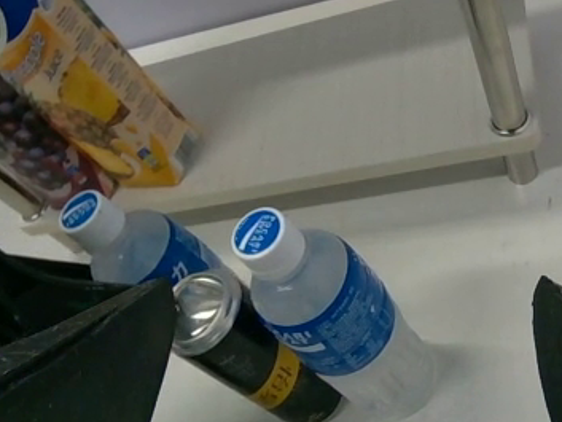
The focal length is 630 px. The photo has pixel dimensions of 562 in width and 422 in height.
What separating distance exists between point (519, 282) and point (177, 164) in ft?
1.010

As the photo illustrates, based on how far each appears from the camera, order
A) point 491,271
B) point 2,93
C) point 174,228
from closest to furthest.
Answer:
point 174,228, point 491,271, point 2,93

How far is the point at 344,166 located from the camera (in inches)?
19.59

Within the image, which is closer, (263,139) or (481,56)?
(481,56)

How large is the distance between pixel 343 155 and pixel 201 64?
230 mm

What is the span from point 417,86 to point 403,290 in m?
0.168

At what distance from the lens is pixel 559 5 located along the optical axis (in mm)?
576

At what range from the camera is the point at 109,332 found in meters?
0.121

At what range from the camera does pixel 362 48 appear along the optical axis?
1.861ft

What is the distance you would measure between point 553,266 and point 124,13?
630mm

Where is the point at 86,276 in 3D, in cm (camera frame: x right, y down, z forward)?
(-12.4, 4.3, 42.7)

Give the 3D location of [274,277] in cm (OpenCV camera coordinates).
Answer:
(-0.2, 3.3, 31.0)

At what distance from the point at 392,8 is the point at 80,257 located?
0.404 m

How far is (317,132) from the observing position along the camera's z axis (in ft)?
1.747

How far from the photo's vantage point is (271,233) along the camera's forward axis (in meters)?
0.301

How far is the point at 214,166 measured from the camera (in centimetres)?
56.8

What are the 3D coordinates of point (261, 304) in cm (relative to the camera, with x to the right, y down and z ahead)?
(-0.9, 4.9, 33.0)

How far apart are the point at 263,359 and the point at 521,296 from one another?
0.196m

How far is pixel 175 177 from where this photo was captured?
22.52 inches

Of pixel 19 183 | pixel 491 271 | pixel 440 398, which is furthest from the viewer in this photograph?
pixel 19 183

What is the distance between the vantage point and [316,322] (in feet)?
1.053

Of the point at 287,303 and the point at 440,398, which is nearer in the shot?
the point at 287,303

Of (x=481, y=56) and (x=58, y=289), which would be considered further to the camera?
(x=481, y=56)
